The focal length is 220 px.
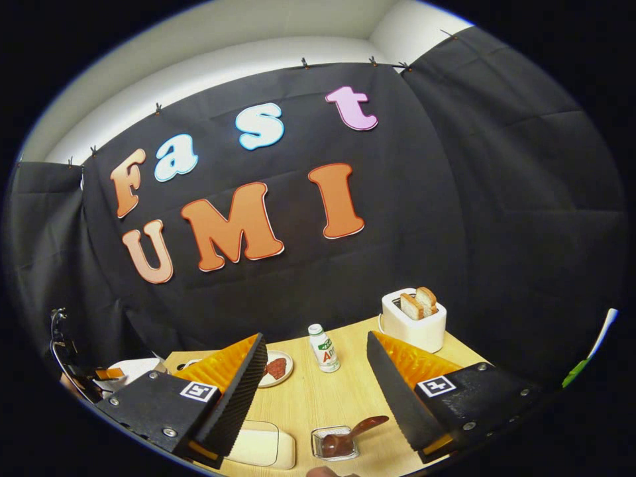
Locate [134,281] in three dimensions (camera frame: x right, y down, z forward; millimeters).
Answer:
(-957, 251, 781)

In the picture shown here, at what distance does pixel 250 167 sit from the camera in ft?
2.533

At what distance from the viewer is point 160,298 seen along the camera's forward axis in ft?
2.626

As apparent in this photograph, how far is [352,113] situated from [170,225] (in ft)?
3.191

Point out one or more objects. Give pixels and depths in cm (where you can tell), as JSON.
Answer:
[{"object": "white lidded box", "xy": [260, 447]}, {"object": "wooden table", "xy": [316, 397], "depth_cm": 42.0}, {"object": "brown wooden spoon", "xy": [361, 427]}, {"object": "small white bottle", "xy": [323, 348], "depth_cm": 50.5}, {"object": "small square holder", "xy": [335, 445]}]

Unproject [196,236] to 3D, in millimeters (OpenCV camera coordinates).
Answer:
(-496, -10, 773)

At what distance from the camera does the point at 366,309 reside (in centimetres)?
88.1

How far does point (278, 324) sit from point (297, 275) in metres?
0.274

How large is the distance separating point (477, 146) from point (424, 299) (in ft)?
2.504

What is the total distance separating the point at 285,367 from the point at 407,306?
44.3cm

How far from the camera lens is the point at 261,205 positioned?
788mm

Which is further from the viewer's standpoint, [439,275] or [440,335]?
[439,275]

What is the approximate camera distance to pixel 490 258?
70.2cm

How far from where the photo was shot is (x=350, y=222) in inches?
32.80

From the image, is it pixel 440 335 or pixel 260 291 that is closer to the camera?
pixel 440 335

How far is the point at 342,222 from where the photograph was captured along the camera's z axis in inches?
32.68

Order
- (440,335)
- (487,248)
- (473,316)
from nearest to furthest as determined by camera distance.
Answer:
1. (440,335)
2. (487,248)
3. (473,316)

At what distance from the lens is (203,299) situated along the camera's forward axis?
81.4 centimetres
